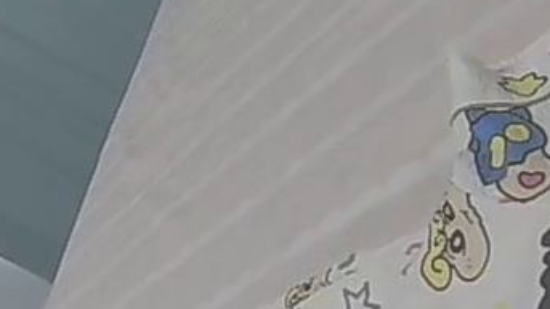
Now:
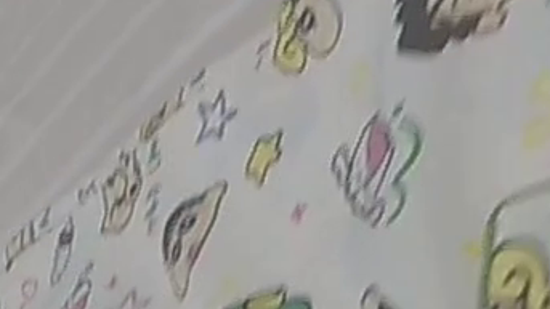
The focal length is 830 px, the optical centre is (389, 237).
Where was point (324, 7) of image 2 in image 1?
[475, 235]
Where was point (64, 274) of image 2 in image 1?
out of view
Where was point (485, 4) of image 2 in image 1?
out of view
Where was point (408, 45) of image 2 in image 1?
out of view
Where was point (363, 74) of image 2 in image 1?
out of view
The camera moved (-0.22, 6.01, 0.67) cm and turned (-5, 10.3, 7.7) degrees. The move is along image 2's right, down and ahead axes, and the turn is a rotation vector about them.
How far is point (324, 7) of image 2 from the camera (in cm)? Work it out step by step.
In image 1: (475, 235)
Lens distortion: small
Without the rotation = (475, 235) rotated by (5, -10.3, -7.7) degrees = (320, 161)
Shift in y = 161 - 7 = 154 px
Pixels from centre = 161 - 237 = -76 px
Depth = (focal length · move down - pixels from centre · move ahead) / shift = (830 · 6.01 - (-76) · 0.67) / 154 = (4988.3 - (-50.92)) / 154 = 5039.22 / 154 = 32.7 cm
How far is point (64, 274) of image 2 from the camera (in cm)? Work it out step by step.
In image 1: out of view, so can't triangulate
Depth ≈ 43.7 cm
